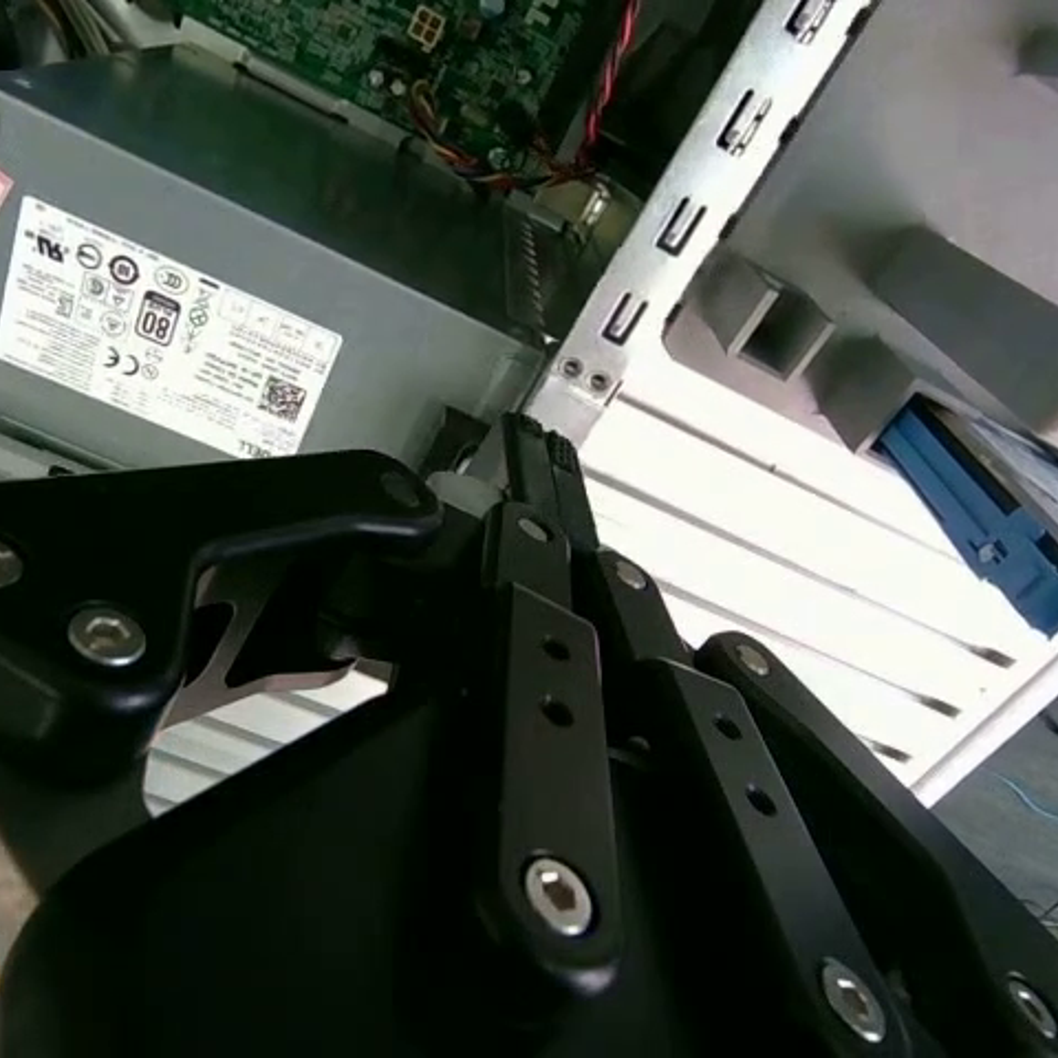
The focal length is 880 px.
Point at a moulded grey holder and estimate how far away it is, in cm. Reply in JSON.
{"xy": [763, 320], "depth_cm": 34.3}
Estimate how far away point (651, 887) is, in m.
0.08
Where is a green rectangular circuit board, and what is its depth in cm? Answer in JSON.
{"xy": [490, 56], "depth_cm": 29.7}
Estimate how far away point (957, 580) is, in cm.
42.8
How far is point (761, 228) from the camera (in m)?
0.34
